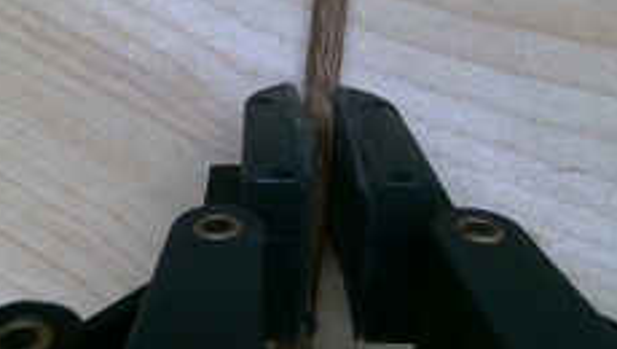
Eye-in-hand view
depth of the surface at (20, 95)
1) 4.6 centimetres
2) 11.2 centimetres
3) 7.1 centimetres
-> 2
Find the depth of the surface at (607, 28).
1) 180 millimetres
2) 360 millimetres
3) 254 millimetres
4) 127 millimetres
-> 4
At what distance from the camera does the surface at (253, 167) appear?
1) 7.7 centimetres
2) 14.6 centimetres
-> 1
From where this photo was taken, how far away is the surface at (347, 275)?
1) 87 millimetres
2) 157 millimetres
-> 1
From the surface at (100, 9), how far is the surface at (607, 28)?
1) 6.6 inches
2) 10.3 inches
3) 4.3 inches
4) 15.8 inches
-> 3
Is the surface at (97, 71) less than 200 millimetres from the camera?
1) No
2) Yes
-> 2
